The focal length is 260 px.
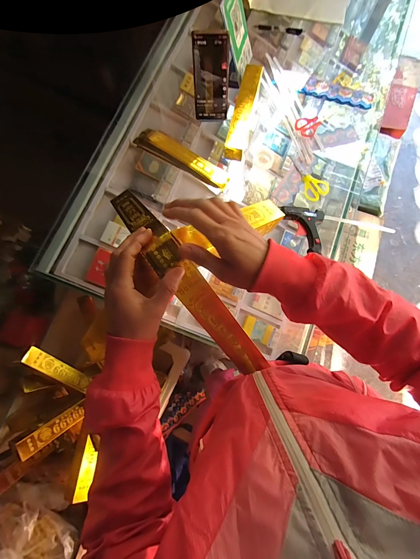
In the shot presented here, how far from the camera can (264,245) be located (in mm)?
290

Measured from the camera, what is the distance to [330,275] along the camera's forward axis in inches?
10.91

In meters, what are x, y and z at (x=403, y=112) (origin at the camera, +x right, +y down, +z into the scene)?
(0.646, -0.557, 0.865)

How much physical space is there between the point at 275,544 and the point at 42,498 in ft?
2.729

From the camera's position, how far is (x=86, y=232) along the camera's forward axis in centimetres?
60.4

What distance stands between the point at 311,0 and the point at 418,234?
116.0 centimetres

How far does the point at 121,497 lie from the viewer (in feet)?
0.923

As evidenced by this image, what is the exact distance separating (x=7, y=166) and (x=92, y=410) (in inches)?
69.15

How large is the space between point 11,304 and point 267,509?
0.861 m

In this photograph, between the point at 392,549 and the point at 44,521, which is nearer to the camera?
the point at 392,549

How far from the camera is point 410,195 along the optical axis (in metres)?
1.377

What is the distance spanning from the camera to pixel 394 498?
165 millimetres

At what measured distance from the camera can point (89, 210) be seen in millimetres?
611

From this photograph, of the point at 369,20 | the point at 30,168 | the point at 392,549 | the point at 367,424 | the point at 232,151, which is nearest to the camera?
the point at 392,549

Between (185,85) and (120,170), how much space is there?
0.954 ft

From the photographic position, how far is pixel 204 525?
0.183m

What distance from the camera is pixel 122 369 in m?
0.295

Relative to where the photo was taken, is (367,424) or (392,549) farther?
(367,424)

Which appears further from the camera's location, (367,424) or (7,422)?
(7,422)

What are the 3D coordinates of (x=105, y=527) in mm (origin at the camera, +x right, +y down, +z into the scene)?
(-111, 263, 274)

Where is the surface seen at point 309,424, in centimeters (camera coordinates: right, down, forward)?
(8.5, 12.3, 22.1)

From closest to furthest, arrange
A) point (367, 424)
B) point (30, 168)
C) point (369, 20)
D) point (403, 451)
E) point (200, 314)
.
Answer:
point (403, 451) < point (367, 424) < point (200, 314) < point (369, 20) < point (30, 168)

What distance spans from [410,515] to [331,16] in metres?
0.976
